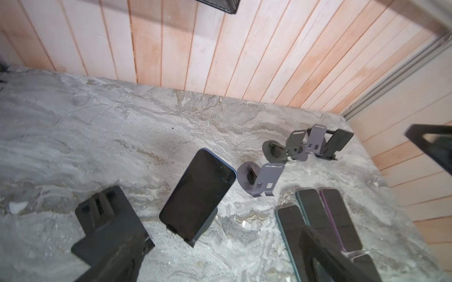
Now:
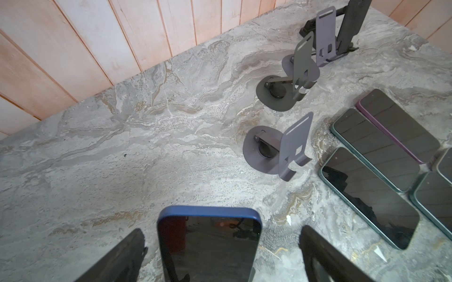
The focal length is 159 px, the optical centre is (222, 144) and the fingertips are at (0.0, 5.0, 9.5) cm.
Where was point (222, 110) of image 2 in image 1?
[238, 141]
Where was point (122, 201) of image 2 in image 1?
[158, 149]
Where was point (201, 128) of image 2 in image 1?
[220, 142]
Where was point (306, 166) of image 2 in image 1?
[270, 201]
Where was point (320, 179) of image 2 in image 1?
[274, 215]
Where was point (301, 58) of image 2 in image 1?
[294, 139]
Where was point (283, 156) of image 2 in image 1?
[258, 181]
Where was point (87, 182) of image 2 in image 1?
[146, 128]
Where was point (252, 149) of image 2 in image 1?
[244, 172]
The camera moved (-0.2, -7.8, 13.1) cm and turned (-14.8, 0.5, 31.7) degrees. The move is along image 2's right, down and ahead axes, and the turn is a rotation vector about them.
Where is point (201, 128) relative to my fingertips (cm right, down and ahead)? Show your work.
Match in image 1: (220, 142)
Lens distortion: small, but non-square pixels can throw off triangulation
Depth by eye ≈ 27.6 cm
Right of the camera ≈ -3.6 cm
Down from the camera ≈ -2.6 cm
From the fingertips = (right, down, depth) - fingertips = (-3.6, -2.6, 27.6) - (0.0, 5.0, 9.5) = (-3.6, -7.6, 18.1) cm
Is that point where the fingertips would close? no
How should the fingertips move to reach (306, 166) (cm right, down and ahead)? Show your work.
Match in image 1: (270, 201)
Lens distortion: small, but non-square pixels can throw off triangulation
Depth by eye ≈ 26.4 cm
Right of the camera ≈ 14.1 cm
Down from the camera ≈ 3.5 cm
From the fingertips = (right, down, depth) - fingertips = (14.1, 3.5, 26.4) - (0.0, 5.0, 9.5) = (14.1, -1.5, 16.9) cm
Is that point where the fingertips would close? no
